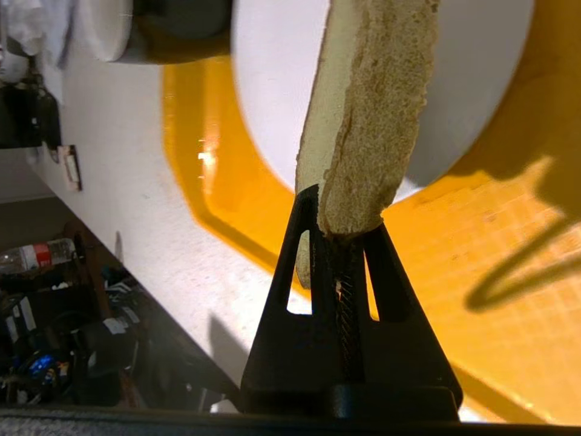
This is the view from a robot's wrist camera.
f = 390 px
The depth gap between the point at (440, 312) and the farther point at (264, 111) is 0.059 m.
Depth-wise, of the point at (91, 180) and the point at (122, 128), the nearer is the point at (122, 128).
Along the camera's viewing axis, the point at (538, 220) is 0.183 m out.
